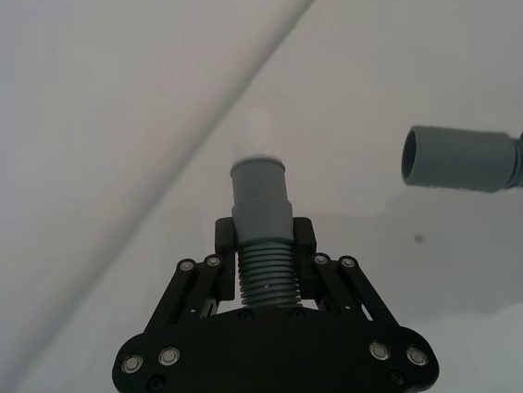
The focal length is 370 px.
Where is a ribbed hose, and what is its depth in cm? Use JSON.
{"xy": [267, 268], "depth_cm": 14.7}
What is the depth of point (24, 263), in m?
0.226
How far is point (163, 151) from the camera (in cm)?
27.8
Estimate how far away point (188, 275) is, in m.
0.140
